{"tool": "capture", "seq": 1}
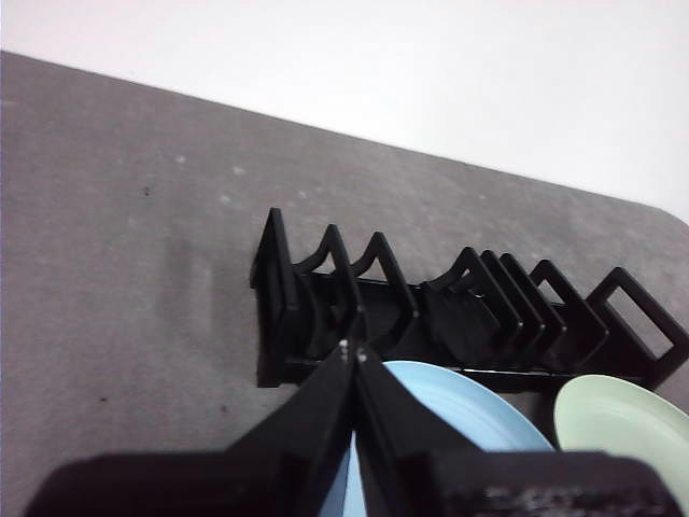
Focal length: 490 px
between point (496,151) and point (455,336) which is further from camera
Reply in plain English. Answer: Point (496,151).
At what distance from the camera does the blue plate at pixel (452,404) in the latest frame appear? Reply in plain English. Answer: 38.4 centimeters.
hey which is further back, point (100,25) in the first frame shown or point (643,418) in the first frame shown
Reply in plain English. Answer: Farther: point (100,25) in the first frame shown
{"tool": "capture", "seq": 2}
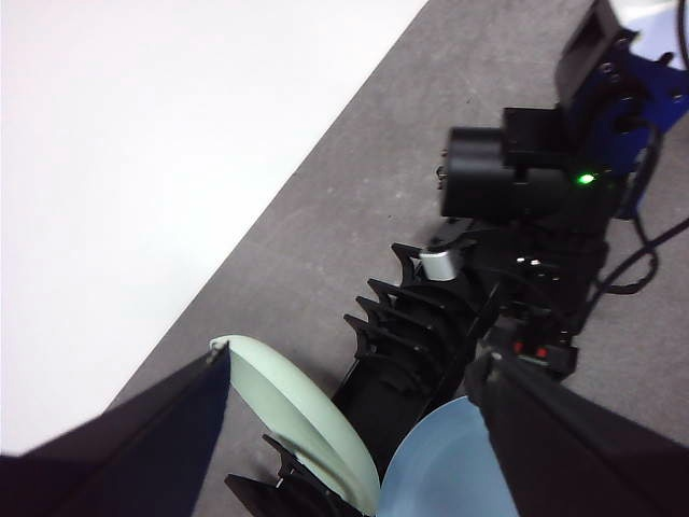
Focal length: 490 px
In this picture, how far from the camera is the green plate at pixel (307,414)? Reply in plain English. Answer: Estimated at 33.9 centimeters.
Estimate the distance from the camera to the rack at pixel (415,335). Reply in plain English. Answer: Close to 45.4 centimeters.
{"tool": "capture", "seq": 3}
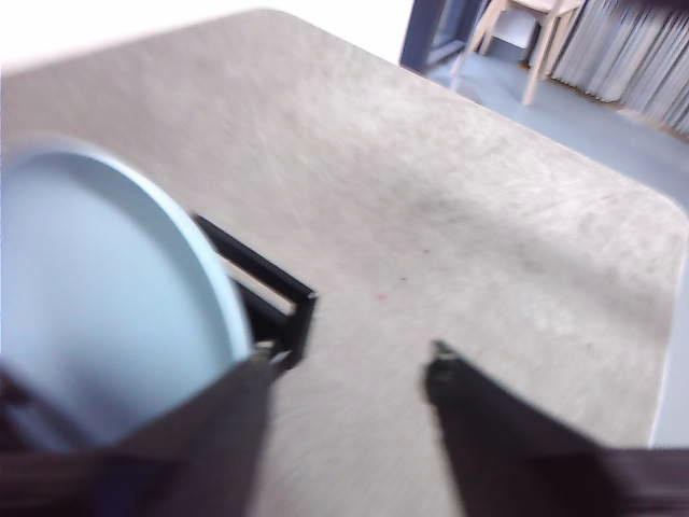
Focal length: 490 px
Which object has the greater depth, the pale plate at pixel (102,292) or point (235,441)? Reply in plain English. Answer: The pale plate at pixel (102,292), by depth.
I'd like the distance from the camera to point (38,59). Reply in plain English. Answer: Close to 59.9 centimeters.
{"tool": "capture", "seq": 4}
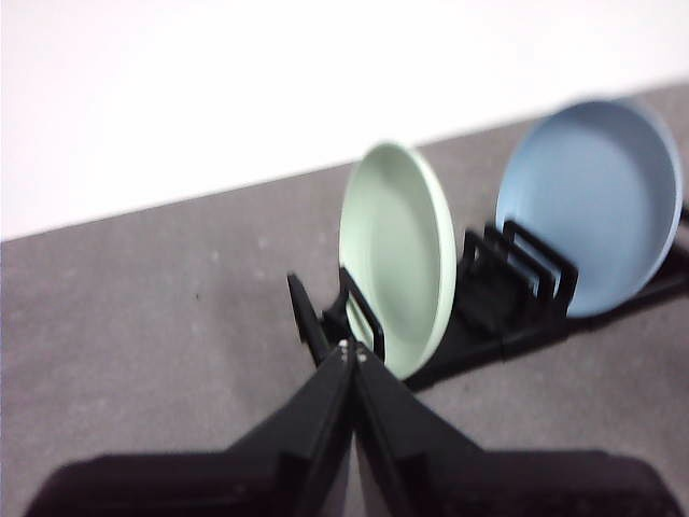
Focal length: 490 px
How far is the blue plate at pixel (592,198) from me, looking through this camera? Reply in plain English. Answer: The camera is 47.2 centimeters from the blue plate at pixel (592,198).
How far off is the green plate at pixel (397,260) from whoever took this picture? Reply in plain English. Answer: The depth is 44.0 centimeters.
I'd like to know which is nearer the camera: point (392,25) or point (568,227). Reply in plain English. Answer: Point (568,227), by the look of it.
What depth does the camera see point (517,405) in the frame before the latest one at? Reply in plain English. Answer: Somewhere near 9.4 centimeters.
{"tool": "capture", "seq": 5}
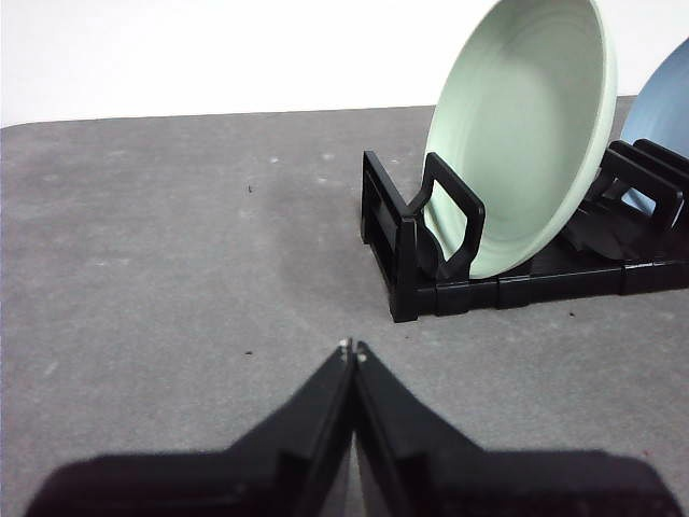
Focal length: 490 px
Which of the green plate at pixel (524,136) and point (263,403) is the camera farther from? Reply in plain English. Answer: The green plate at pixel (524,136), by depth.
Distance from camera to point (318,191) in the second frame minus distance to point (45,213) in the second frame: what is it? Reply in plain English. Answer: Roughly 15.3 centimeters.
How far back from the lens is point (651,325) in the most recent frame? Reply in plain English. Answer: 32.3 centimeters.
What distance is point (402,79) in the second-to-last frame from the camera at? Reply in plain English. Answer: Roughly 80.6 centimeters.
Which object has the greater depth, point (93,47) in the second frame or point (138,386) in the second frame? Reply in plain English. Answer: Point (138,386) in the second frame is the more distant one.
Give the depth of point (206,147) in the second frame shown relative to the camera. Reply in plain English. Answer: Around 77.7 centimeters.
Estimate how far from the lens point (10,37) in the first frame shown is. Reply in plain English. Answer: It's about 60.8 centimeters away.
